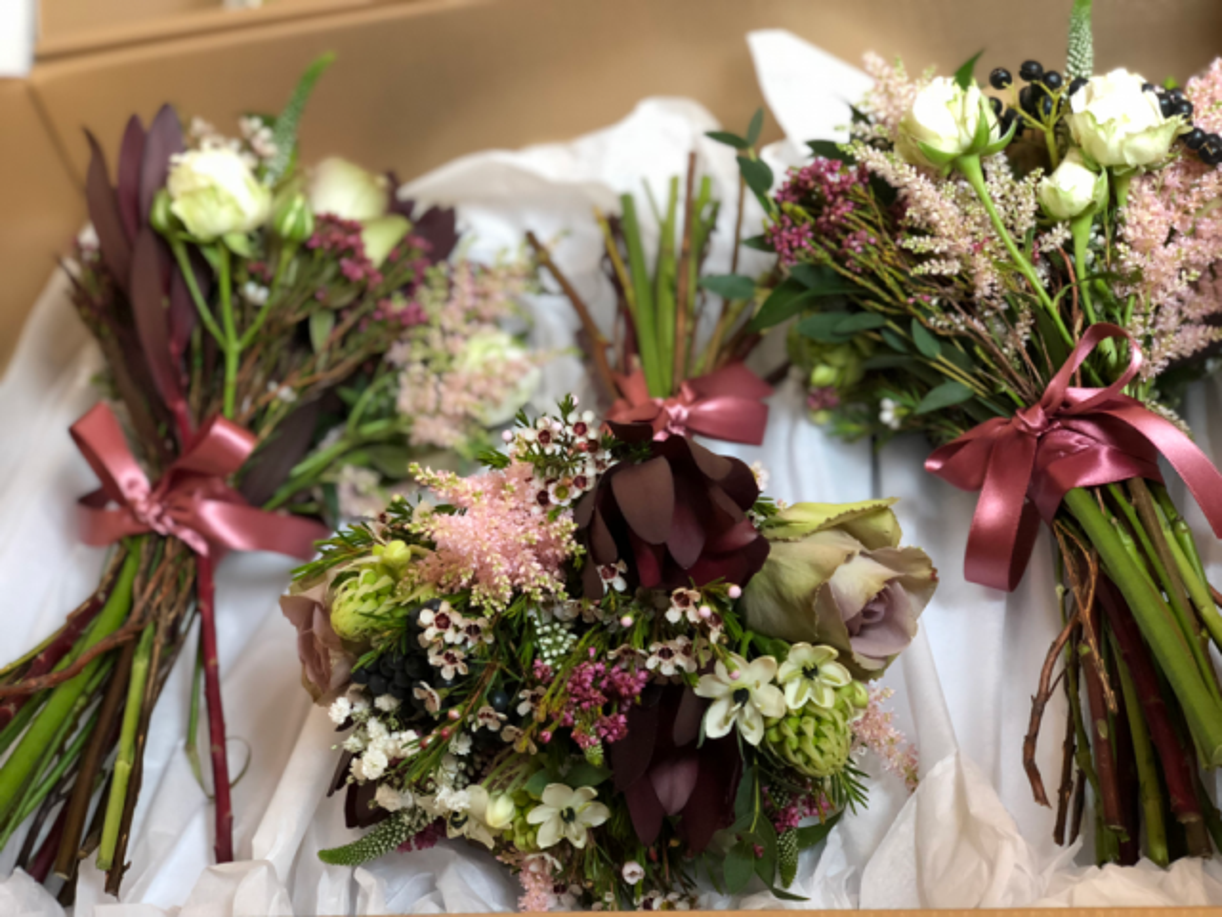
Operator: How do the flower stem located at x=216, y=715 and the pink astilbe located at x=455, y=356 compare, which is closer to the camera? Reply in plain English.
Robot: The flower stem, it seems.
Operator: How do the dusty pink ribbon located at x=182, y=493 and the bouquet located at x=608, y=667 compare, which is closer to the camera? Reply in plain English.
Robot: The bouquet, it seems.
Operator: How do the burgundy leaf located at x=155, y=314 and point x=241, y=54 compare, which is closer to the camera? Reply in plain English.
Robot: The burgundy leaf located at x=155, y=314, it seems.
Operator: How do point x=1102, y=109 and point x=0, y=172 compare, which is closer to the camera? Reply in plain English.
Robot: Point x=1102, y=109, it seems.
